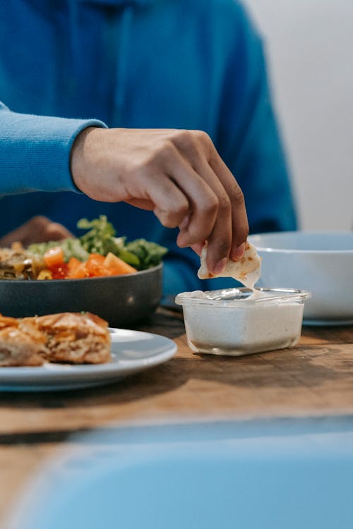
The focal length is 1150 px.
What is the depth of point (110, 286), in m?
1.030
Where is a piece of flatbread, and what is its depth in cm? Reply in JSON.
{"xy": [236, 267], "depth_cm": 100.5}
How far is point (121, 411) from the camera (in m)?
0.814
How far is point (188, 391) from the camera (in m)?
0.861
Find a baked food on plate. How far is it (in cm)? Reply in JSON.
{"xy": [70, 336], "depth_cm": 87.0}
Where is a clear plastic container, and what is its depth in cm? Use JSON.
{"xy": [243, 320], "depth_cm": 95.3}
